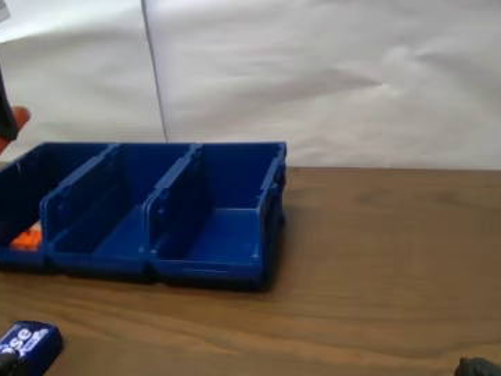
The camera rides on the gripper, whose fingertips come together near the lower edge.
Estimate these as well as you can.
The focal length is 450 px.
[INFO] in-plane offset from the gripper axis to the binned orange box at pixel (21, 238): Left 22.8 centimetres and down 15.3 centimetres.
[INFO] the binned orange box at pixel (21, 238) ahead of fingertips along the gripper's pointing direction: 30.6 centimetres.
